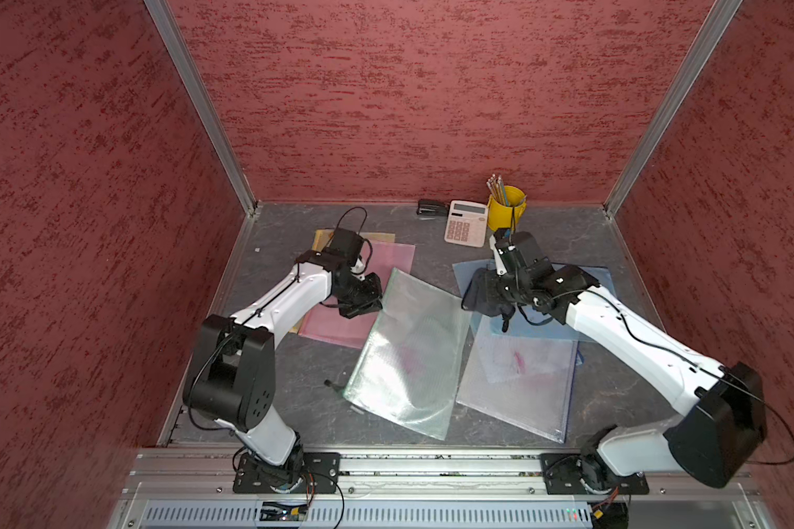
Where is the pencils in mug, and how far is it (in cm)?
(496, 185), 105.6 cm
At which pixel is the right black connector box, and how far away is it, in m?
(611, 520), 0.723 m
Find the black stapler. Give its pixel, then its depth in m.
(427, 208), 1.204 m
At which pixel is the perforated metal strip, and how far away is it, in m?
(218, 514), 0.715 m
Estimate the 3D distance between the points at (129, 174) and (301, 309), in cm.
48.7
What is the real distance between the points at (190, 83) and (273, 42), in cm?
24.1
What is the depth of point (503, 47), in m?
0.870
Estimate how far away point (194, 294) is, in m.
0.981
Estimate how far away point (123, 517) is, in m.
0.711
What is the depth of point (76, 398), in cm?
62.8
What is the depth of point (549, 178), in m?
1.174
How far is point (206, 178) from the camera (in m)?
1.024
